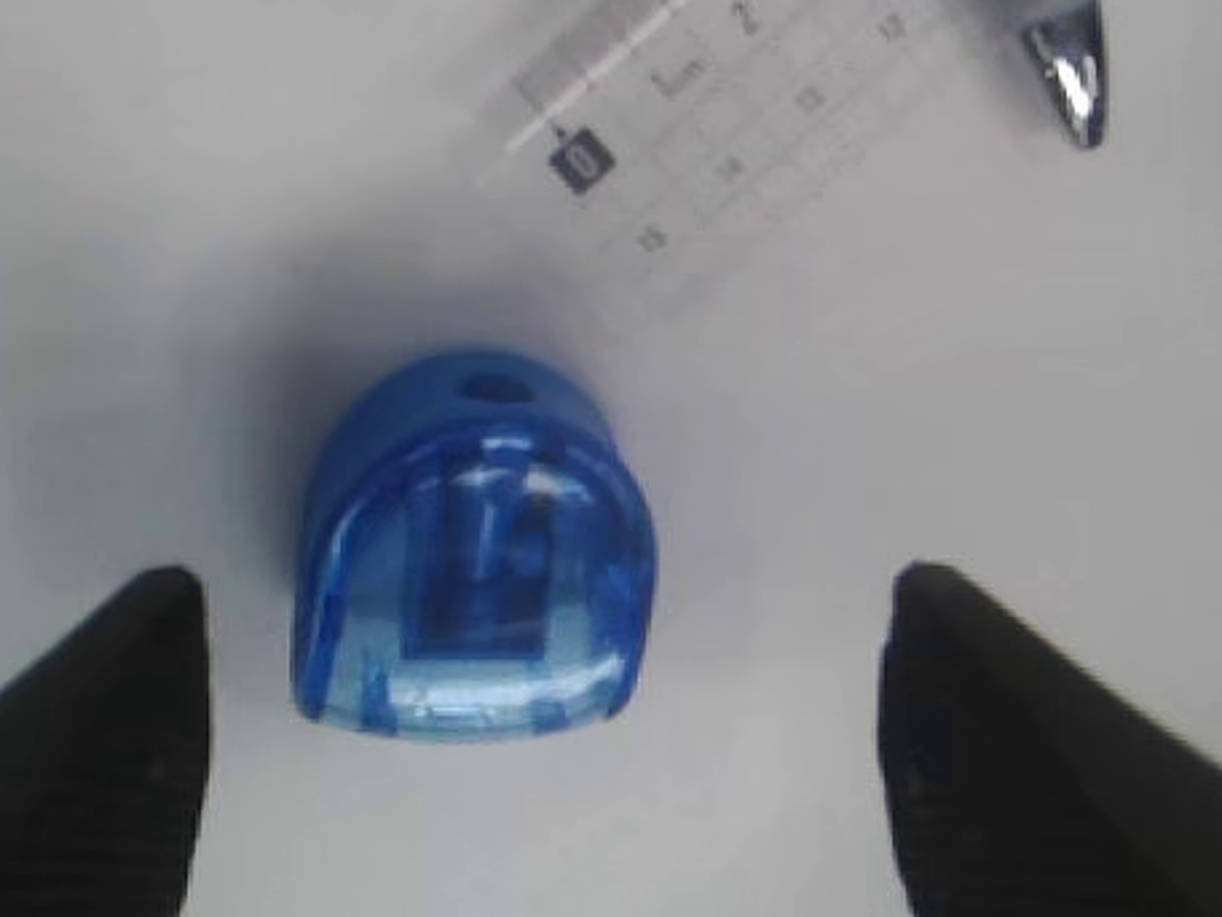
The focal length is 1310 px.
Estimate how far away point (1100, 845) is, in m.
0.080
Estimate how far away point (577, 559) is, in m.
0.132
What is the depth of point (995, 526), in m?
0.158
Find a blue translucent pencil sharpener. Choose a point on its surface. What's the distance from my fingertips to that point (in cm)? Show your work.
Where the fingertips would meet: at (548, 663), depth: about 12.0 cm
Blue translucent pencil sharpener: at (478, 532), depth: about 12.8 cm
Forward = object depth - fingertip depth = 12.8 - 12.0 = 0.8 cm
Right of the fingertips: about -0.7 cm
Down from the fingertips: about -1.1 cm
Distance = sqrt(forward^2 + right^2 + down^2) = sqrt(0.8^2 + (-0.7)^2 + (-1.1)^2) = 1.5 cm
